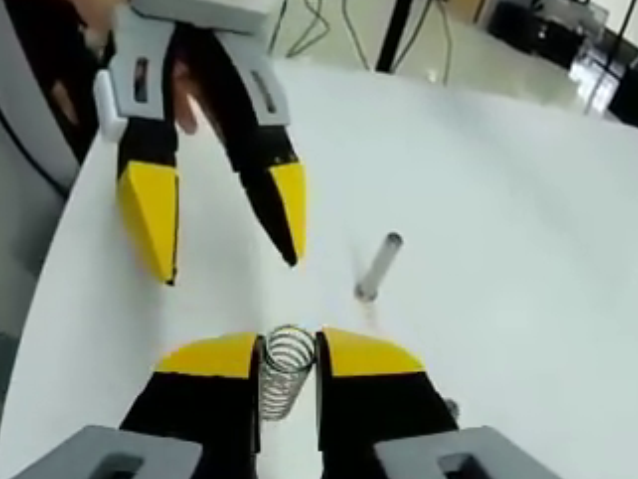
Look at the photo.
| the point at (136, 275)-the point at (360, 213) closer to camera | the point at (136, 275) |
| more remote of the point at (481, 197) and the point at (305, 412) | the point at (481, 197) |
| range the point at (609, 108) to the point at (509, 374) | 180.7 inches |
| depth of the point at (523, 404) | 10.1 inches |
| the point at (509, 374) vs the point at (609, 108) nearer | the point at (509, 374) |
